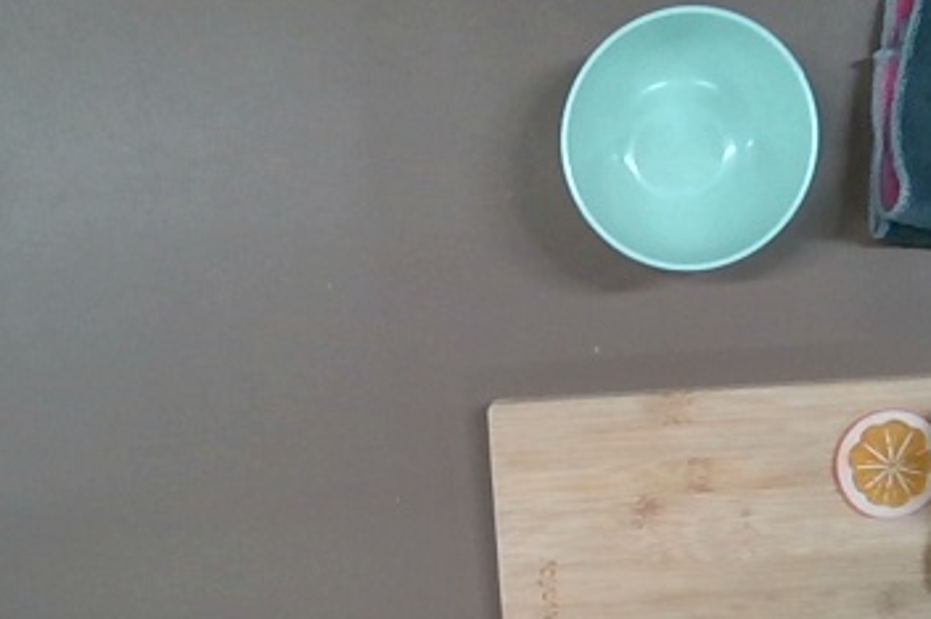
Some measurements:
**Question:** Which edge of the photo, left or right, is the green bowl at pixel (688, 112) nearer to?
**Answer:** Right.

**Question:** Because of the green bowl at pixel (688, 112), which side of the frame is the safe lane, left or right?
**Answer:** Left.

